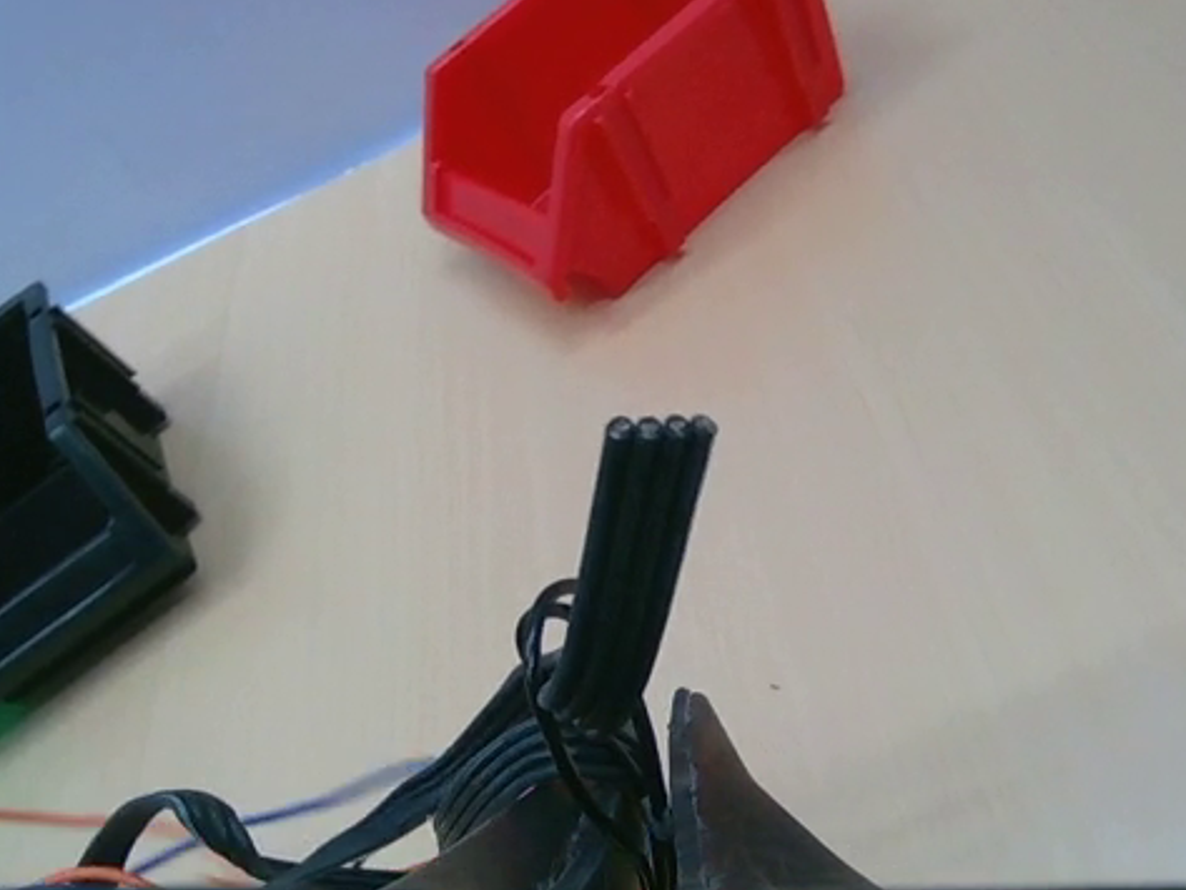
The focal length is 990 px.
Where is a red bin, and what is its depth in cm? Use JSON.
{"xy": [600, 116], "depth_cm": 36.2}
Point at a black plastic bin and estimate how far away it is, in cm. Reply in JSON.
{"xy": [38, 522], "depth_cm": 49.9}
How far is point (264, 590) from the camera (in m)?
0.409
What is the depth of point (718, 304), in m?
0.398
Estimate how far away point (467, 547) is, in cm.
37.6
